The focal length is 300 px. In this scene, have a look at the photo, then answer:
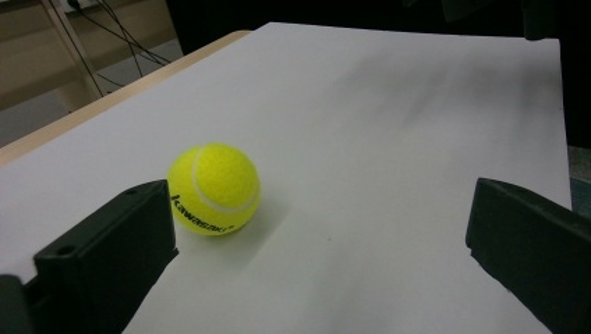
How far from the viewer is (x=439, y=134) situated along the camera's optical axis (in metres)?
0.312

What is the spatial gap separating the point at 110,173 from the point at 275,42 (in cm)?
39.8

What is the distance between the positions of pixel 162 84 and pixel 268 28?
29.7cm

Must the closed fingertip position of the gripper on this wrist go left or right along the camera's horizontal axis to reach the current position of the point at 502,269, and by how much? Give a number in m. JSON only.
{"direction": "right", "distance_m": 0.047}

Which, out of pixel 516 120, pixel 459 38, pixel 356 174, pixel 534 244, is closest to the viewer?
pixel 534 244

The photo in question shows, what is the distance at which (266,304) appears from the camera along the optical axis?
189 millimetres

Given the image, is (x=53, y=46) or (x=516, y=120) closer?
(x=516, y=120)

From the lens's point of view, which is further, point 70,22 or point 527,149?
point 70,22

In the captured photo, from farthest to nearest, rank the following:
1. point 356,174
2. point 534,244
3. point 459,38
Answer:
point 459,38 → point 356,174 → point 534,244

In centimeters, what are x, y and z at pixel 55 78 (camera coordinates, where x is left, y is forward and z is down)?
(111.8, 139.3, -41.3)

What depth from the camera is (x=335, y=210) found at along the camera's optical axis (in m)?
0.244

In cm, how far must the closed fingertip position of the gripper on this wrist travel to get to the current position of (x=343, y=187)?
15.4

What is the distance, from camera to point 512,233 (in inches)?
3.06

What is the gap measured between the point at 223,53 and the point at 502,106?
44.2cm

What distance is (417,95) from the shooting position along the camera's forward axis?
0.379m

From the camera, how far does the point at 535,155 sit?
0.894ft

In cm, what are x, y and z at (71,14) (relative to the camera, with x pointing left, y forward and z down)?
(101.5, 136.0, -69.3)

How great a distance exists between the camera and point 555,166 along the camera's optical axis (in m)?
0.259

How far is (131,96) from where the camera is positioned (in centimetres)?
47.7

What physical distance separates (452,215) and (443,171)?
51 millimetres

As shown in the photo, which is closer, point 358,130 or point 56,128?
point 358,130

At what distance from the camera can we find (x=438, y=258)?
0.671 feet

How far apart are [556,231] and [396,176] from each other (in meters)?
0.206

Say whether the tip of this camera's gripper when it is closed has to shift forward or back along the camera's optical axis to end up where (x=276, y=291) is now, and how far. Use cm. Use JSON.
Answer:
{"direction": "forward", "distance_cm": 8.2}

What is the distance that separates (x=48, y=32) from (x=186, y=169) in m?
1.623

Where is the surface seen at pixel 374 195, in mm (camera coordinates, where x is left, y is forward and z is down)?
(-66, 254, 24)

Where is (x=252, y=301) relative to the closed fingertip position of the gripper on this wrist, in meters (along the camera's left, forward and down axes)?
(0.037, 0.078, 0.078)
